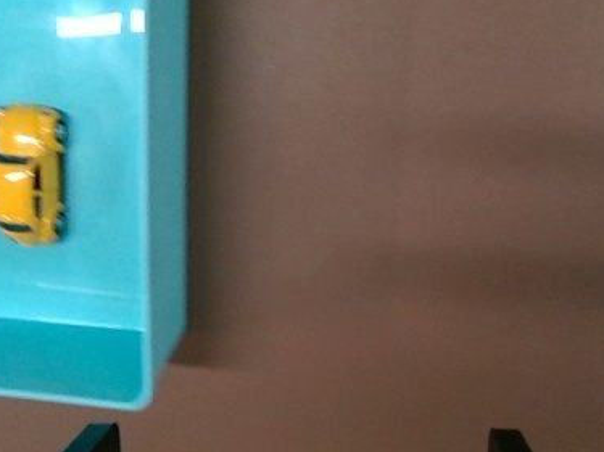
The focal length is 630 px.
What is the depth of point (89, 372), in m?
0.44
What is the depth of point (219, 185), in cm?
46.5
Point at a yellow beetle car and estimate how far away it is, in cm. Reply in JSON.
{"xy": [29, 132], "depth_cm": 44.8}
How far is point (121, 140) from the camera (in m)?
0.46
